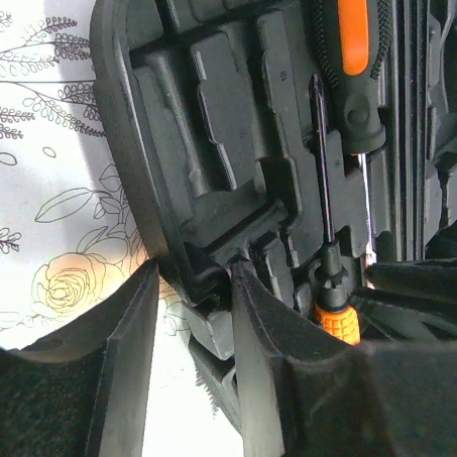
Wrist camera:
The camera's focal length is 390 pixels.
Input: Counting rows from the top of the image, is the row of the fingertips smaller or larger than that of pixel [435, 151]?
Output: Larger
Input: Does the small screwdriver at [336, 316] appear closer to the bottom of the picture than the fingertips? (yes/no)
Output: Yes
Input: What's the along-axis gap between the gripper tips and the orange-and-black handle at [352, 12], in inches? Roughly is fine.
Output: 3 in
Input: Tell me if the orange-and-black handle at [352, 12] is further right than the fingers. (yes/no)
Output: Yes
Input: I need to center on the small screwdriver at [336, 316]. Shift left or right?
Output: Right
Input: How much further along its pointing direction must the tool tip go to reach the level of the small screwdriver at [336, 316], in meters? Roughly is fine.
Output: 0.01 m
